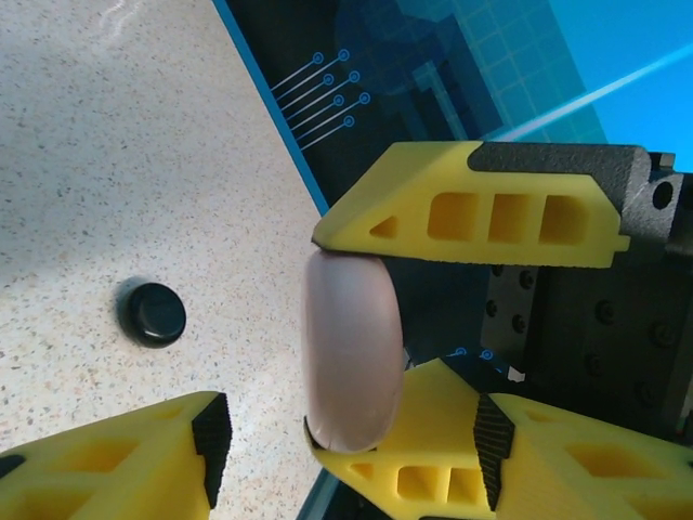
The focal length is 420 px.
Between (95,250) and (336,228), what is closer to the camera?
(336,228)

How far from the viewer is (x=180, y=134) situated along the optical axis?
438 millimetres

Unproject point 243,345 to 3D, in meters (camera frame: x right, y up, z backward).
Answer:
(-0.097, -0.080, -0.396)

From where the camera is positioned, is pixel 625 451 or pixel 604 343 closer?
pixel 625 451

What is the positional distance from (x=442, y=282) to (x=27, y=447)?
2.183 feet

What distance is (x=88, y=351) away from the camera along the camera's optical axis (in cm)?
26.9

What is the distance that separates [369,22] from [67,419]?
0.63 m

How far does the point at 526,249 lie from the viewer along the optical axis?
0.295 ft

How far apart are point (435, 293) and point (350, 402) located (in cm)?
64.0

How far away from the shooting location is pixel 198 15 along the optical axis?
572mm

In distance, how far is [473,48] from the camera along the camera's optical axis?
59.8 centimetres

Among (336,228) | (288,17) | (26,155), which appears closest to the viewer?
(336,228)

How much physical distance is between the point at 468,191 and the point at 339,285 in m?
0.03

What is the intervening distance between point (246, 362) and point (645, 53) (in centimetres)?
61.6

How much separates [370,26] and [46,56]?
1.484 ft

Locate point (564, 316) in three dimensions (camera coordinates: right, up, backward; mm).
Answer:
(68, -18, -131)

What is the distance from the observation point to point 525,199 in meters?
0.09

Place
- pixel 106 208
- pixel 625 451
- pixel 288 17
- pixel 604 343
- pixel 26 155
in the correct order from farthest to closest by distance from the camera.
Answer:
pixel 288 17 → pixel 106 208 → pixel 26 155 → pixel 604 343 → pixel 625 451

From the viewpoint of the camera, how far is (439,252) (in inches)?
3.60

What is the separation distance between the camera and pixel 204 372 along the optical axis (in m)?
0.34

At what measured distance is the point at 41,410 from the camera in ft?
0.77

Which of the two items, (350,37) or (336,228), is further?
(350,37)

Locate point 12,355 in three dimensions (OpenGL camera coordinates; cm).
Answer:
(-18.6, -5.4, -23.2)
